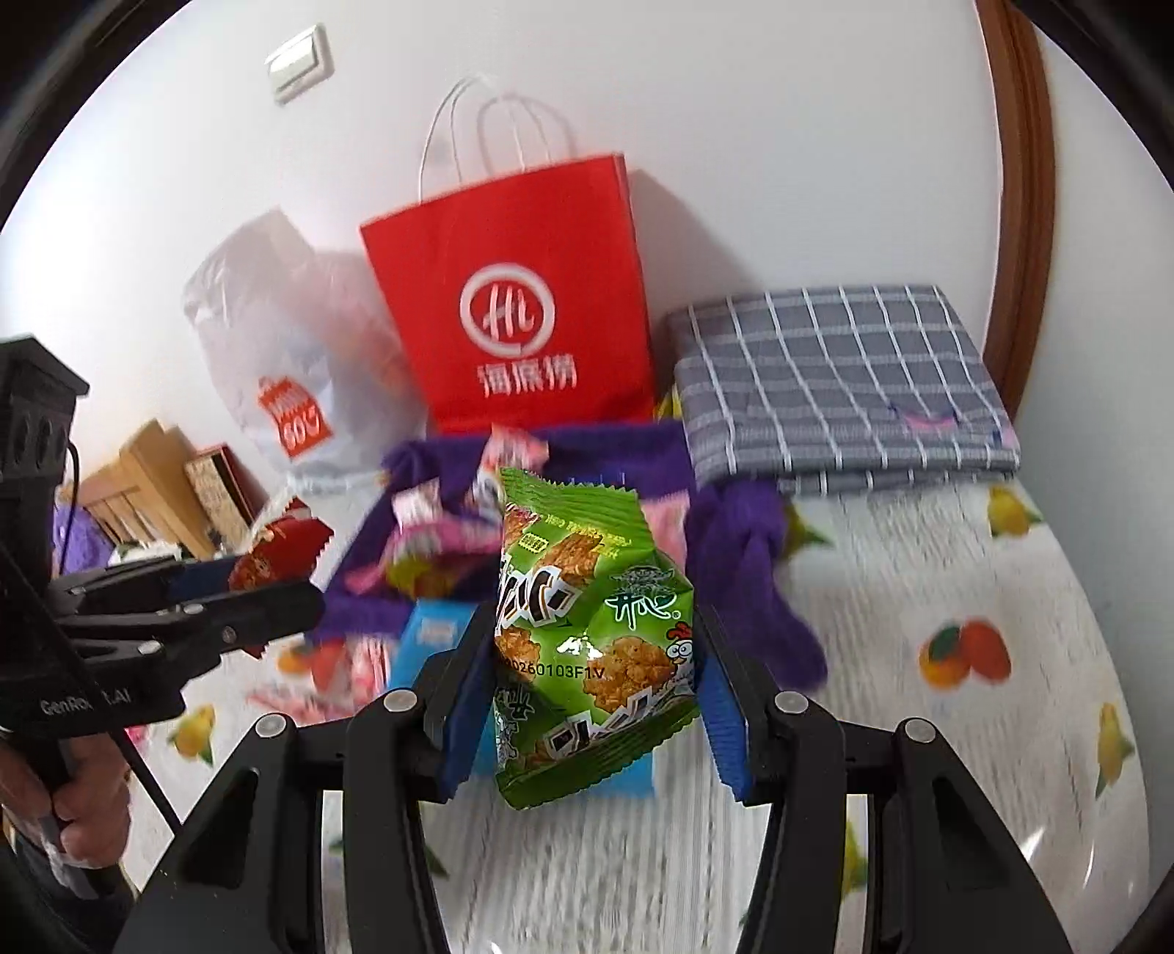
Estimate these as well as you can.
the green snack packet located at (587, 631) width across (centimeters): 4.4
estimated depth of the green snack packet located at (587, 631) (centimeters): 9.4
